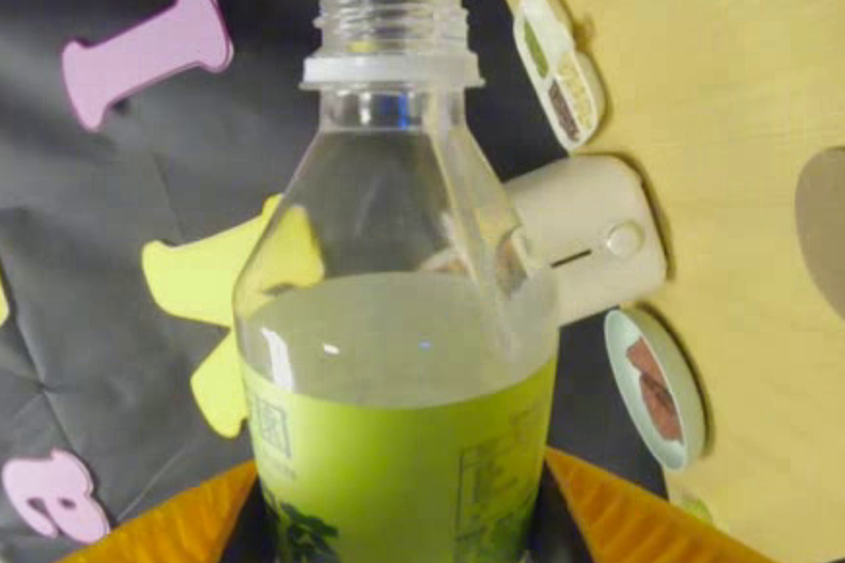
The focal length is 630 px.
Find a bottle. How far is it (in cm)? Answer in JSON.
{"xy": [391, 296], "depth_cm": 9.6}
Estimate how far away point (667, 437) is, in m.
0.734
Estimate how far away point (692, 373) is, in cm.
68.8
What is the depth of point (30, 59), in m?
0.857
